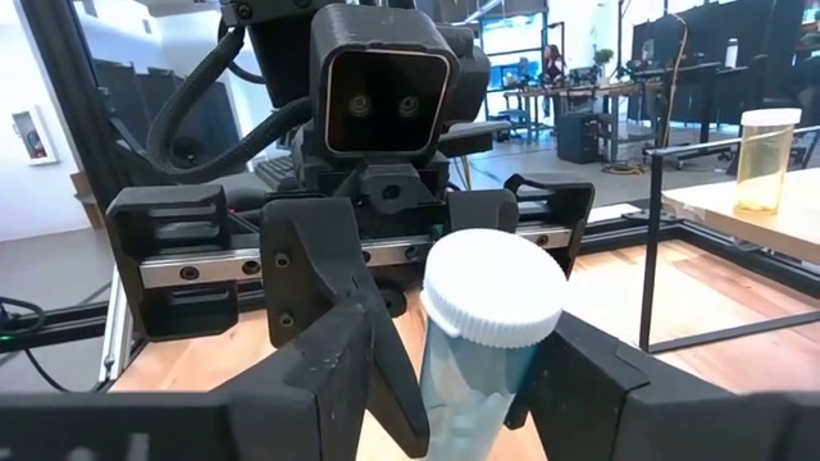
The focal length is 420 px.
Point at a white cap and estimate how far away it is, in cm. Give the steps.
Pixel: (496, 290)
Edge pixels: (425, 271), (564, 306)
Apparent size = √((564 − 425)² + (306 − 271)²) = 143 px
Real size ≈ 2.6 cm
Distance from the camera = focal length × real size / apparent size = 420 × 2.6 / 143 = 7.6 cm
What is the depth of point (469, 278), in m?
0.08
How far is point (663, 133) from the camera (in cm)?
413.8
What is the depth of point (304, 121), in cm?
20.2
